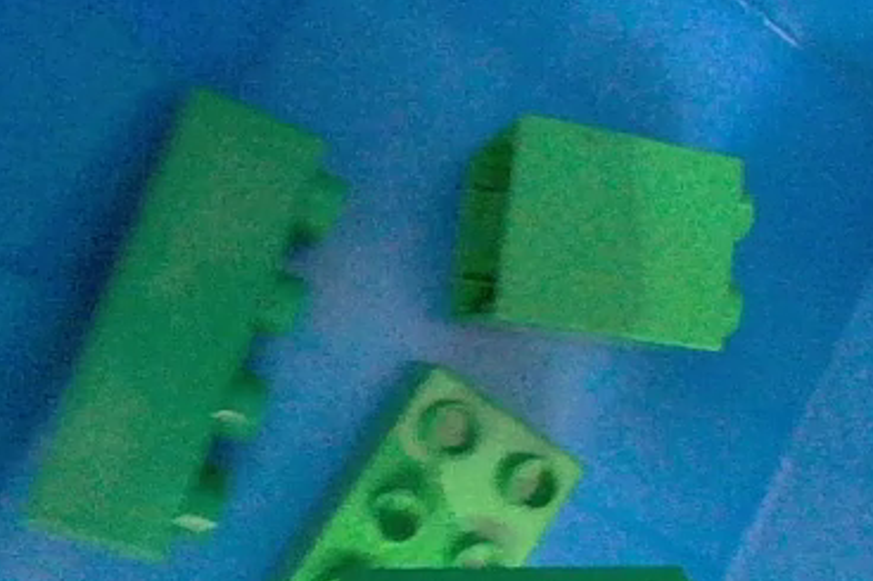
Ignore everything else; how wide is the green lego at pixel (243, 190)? 0.020 m.
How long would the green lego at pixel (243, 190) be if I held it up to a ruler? 0.062 m.
